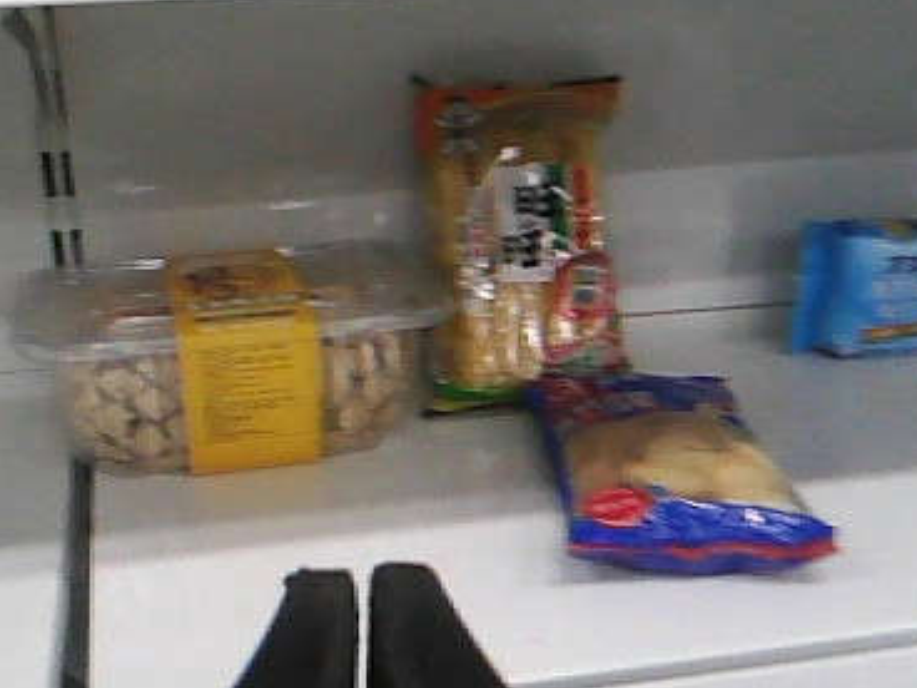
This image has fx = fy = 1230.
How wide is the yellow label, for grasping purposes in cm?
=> Roughly 7.3 cm.
